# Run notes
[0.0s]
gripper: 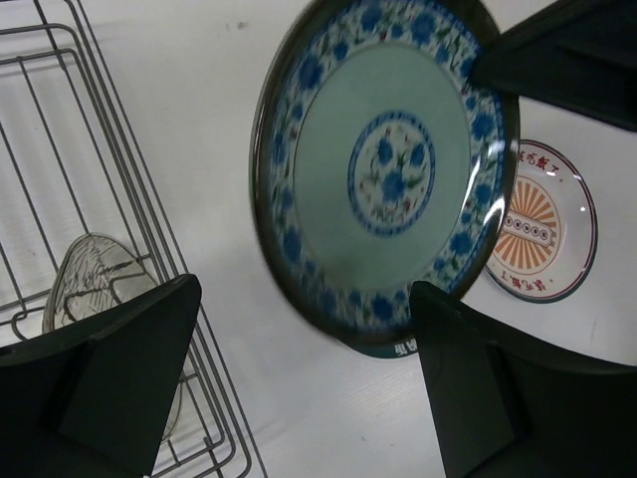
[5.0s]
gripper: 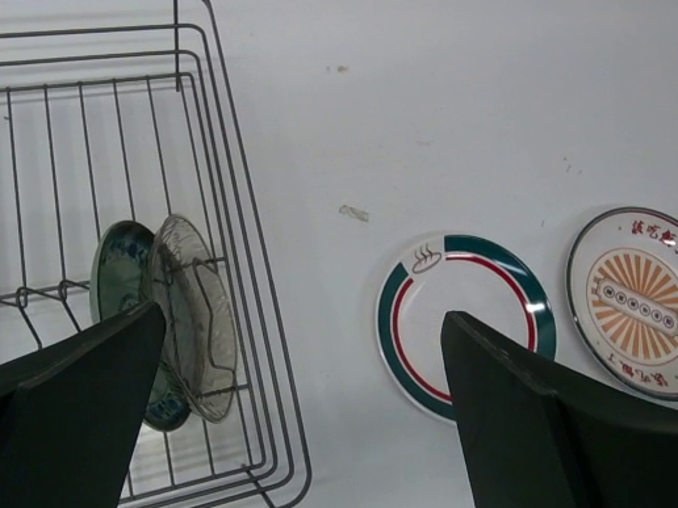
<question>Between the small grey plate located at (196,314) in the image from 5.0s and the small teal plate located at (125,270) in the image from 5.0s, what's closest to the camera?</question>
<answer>The small teal plate.</answer>
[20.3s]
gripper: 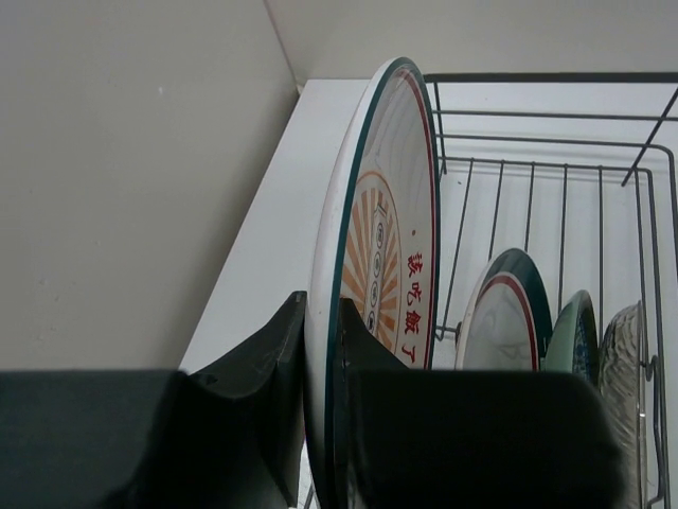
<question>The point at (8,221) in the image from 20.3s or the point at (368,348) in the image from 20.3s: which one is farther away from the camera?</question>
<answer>The point at (8,221) in the image from 20.3s.</answer>
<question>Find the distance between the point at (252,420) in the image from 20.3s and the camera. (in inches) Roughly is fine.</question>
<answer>2 inches.</answer>
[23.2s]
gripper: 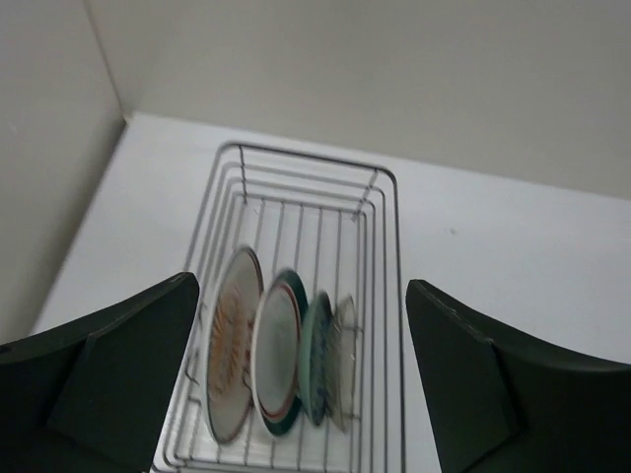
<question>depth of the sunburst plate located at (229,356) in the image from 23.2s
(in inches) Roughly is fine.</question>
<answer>14 inches.</answer>
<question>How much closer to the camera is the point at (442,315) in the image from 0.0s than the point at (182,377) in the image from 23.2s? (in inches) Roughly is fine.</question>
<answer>14 inches.</answer>
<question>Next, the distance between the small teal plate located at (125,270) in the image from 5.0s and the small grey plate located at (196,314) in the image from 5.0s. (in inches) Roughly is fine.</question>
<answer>4 inches.</answer>
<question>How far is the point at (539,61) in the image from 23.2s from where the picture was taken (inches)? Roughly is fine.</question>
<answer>21 inches.</answer>
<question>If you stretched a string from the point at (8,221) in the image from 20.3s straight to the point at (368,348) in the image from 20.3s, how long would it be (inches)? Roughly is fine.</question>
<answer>12 inches.</answer>
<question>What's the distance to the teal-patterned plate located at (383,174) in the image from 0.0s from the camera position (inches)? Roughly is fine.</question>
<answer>6 inches.</answer>
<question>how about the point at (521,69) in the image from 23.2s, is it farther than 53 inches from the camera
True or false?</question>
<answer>False.</answer>
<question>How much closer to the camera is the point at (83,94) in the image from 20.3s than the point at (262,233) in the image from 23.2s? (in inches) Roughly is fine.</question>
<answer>11 inches.</answer>
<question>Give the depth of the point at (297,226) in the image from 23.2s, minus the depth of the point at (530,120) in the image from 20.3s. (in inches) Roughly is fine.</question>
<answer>5 inches.</answer>
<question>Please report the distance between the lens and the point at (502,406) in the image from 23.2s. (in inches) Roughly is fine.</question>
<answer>3 inches.</answer>
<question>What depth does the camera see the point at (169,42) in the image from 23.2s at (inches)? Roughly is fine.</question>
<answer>22 inches.</answer>
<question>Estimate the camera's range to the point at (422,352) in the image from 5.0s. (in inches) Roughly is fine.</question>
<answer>19 inches.</answer>
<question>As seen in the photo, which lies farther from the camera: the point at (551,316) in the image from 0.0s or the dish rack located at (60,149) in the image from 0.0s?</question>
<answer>The point at (551,316) in the image from 0.0s.</answer>
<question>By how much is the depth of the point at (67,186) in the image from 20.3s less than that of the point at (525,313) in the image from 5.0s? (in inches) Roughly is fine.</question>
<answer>8 inches.</answer>
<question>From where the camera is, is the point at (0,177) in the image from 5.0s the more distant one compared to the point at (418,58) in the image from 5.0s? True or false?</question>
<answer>False.</answer>
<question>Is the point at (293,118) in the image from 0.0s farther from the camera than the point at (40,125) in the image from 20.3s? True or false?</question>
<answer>False.</answer>
